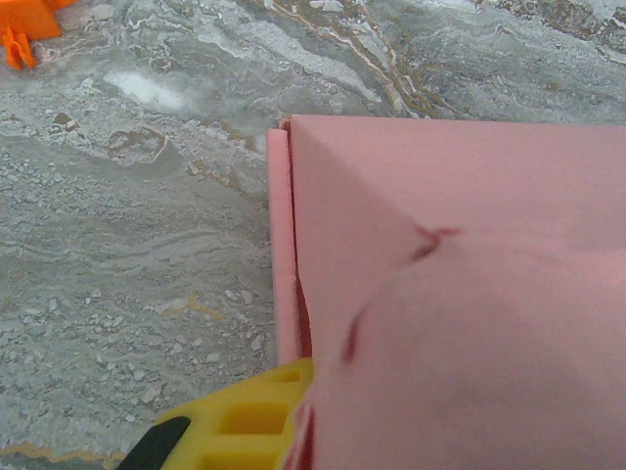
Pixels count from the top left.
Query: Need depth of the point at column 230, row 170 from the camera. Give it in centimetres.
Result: 15.5 centimetres.
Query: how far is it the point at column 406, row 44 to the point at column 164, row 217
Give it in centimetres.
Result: 14.2 centimetres.
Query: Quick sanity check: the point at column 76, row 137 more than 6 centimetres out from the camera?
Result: Yes.
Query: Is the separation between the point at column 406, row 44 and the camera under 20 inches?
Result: Yes.
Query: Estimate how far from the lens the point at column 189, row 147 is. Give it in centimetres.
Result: 15.5 centimetres.
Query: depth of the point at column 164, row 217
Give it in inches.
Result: 5.7 inches.
